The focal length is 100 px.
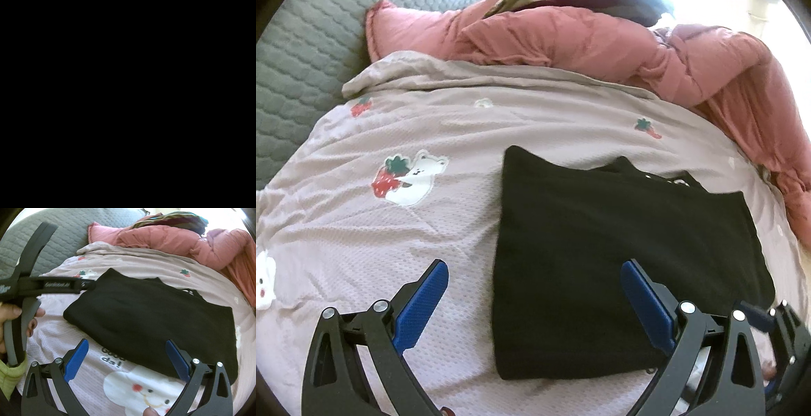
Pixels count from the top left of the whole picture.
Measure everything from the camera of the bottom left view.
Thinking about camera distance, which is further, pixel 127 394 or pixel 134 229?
pixel 134 229

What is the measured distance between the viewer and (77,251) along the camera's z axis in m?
0.52

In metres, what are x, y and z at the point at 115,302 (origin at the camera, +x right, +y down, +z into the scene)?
(-0.024, -0.022, 0.199)

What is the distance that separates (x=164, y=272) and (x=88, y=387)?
38.9cm

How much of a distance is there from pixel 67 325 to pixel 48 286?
13.1 cm

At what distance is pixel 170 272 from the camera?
0.32 metres

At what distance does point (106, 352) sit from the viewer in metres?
0.15

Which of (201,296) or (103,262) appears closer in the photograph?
(201,296)

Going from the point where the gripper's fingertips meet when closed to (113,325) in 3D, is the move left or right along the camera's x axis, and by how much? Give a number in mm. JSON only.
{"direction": "left", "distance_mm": 25}

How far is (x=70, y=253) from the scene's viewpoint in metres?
0.54

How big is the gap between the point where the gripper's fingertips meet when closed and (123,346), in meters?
0.03

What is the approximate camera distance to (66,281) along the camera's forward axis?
9.0 centimetres

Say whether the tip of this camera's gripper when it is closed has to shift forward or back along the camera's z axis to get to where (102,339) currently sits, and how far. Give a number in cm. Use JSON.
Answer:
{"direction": "forward", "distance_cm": 2.9}

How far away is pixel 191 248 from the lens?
327mm

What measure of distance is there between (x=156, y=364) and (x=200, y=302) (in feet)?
0.69

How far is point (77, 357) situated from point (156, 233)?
1.864 ft

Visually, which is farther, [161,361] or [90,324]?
[90,324]

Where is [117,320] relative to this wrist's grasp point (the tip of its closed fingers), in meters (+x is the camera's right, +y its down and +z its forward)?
(-0.018, -0.025, 0.037)

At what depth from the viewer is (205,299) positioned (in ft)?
0.75

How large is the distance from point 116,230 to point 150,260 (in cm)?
49.7

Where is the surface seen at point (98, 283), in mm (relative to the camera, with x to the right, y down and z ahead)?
(-83, -87, 266)

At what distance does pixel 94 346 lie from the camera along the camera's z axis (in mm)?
157

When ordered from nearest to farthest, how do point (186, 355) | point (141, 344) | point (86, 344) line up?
point (186, 355)
point (86, 344)
point (141, 344)

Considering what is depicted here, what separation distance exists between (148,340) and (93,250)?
64.0 centimetres

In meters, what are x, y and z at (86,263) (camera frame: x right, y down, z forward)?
(-0.202, -0.245, 0.407)

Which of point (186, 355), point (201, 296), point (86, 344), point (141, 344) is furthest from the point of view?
point (201, 296)

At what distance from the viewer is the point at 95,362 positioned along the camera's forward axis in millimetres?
135
